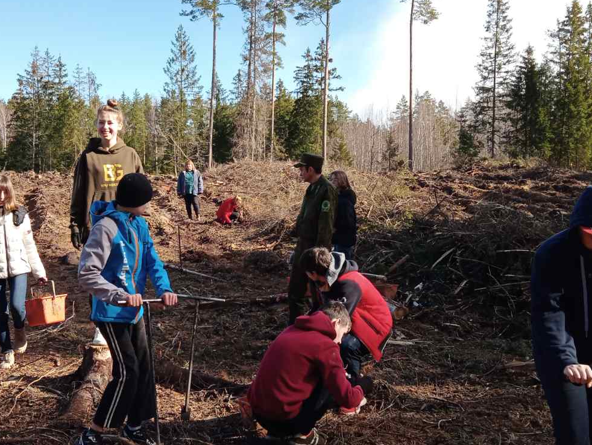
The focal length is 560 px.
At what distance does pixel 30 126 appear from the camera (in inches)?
1577

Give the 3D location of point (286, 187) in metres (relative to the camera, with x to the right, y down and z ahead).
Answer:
(-0.43, -1.36, 21.96)

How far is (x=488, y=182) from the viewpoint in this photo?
2122cm

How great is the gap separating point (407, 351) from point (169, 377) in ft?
9.30

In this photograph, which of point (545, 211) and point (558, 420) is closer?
point (558, 420)

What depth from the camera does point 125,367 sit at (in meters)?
3.54

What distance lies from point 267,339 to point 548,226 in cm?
513

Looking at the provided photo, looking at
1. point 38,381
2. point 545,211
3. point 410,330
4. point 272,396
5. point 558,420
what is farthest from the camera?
point 545,211

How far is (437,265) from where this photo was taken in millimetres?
9186

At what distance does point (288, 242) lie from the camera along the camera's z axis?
43.5ft

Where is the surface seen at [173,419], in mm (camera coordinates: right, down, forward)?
(-979, 1571, 4382)

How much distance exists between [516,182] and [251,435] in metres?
18.5

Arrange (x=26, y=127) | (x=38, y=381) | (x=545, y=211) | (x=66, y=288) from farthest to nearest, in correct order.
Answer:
(x=26, y=127)
(x=545, y=211)
(x=66, y=288)
(x=38, y=381)

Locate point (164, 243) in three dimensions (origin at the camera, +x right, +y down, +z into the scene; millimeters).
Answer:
(-3437, 534, 14283)

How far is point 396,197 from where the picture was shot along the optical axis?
584 inches

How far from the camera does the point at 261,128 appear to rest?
4033 centimetres

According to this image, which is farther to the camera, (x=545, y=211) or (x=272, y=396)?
(x=545, y=211)

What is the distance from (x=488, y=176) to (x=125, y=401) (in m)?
21.6

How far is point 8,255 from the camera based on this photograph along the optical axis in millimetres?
5039

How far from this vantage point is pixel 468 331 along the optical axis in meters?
7.45

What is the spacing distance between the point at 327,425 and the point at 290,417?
68cm

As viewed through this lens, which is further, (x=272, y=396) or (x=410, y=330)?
(x=410, y=330)

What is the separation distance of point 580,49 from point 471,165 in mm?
22805
